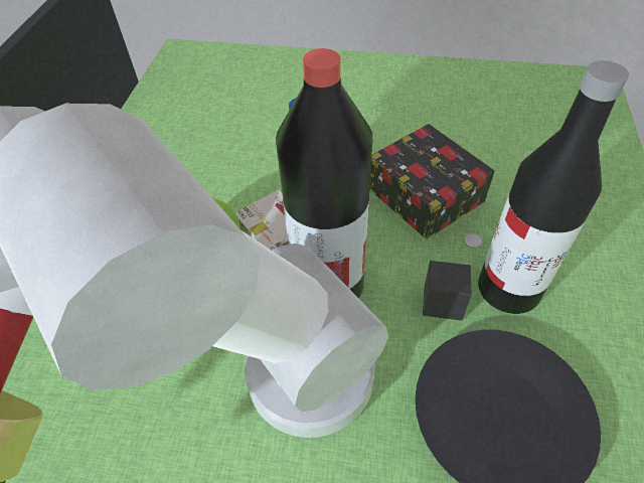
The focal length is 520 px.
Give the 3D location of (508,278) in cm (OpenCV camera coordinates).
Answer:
(20.5, 4.0, 56.9)

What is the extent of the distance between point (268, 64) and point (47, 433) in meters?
0.696

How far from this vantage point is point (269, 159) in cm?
79.4

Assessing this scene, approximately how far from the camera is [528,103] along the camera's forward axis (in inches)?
33.97

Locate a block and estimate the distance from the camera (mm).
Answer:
(447,290), 569 mm

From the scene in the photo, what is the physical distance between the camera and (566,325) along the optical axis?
23.67 inches

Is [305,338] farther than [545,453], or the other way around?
[545,453]

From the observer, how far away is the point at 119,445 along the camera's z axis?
1.739ft

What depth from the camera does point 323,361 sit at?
0.415 meters

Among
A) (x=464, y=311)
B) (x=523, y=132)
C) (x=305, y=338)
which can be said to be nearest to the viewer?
(x=305, y=338)

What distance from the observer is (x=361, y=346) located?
1.470ft

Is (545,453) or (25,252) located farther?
(545,453)

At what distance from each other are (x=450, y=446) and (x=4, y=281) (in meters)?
0.414

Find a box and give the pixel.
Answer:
(429, 180)

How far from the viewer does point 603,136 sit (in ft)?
2.643

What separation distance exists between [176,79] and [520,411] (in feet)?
2.533

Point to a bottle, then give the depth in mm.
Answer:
[550,198], 469 mm

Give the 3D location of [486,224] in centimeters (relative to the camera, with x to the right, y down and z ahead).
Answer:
(22.3, -2.2, 70.0)

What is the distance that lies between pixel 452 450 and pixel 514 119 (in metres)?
0.553

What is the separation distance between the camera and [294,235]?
0.532 m
